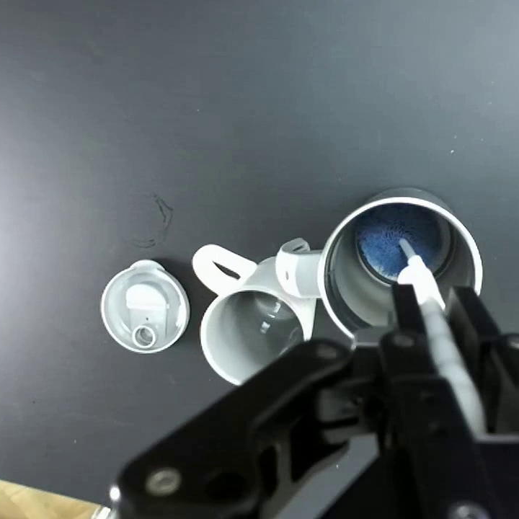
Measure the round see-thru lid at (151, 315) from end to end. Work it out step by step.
Physical size ≈ 8.7 cm
Opposite edges: (113, 277), (176, 340)
Size in the image = √((176 - 113)² + (340 - 277)²) = 89 px
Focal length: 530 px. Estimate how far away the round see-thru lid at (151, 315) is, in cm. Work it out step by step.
Depth = focal length × physical size / size in the image = 530 × 8.7 / 89 = 51.8 cm
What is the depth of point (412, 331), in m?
0.135
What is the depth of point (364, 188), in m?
0.497
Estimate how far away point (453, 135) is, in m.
0.480
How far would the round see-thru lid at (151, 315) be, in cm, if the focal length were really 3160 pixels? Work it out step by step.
Depth = focal length × physical size / size in the image = 3160 × 8.7 / 89 = 308.9 cm
